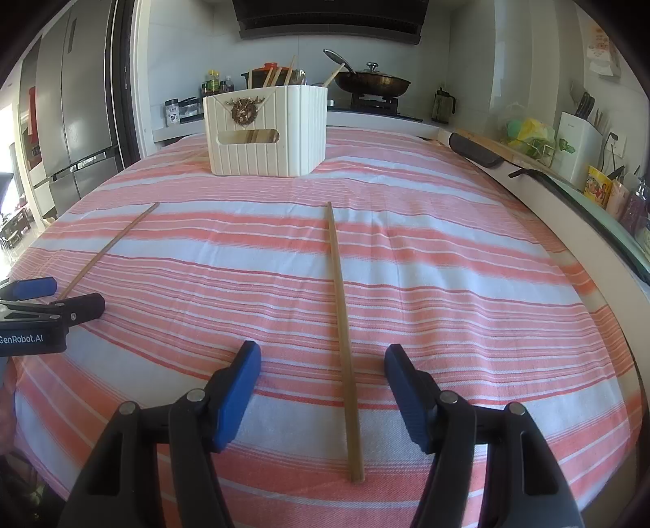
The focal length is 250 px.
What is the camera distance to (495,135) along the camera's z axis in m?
0.645

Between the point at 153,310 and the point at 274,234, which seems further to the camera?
the point at 274,234

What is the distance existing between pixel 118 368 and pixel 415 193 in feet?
1.108

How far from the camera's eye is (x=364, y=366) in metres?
0.117

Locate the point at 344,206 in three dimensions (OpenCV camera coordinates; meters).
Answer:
(0.024, -0.076, 0.246)

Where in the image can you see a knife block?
(579,142)

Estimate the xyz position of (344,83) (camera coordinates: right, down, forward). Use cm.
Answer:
(9.2, -77.4, 75.3)

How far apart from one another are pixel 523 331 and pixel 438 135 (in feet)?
2.450

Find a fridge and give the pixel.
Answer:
(77,106)

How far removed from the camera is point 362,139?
1.744 ft

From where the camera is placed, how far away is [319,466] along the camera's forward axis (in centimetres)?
7.9

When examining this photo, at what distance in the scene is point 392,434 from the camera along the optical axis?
0.089 m

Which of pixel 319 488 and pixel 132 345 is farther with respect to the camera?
pixel 132 345

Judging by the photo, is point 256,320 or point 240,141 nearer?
point 256,320

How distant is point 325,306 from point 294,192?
0.557ft

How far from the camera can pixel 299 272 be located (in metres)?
0.169

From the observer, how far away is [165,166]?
38.7cm

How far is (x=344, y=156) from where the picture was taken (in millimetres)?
379

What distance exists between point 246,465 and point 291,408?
0.109 feet
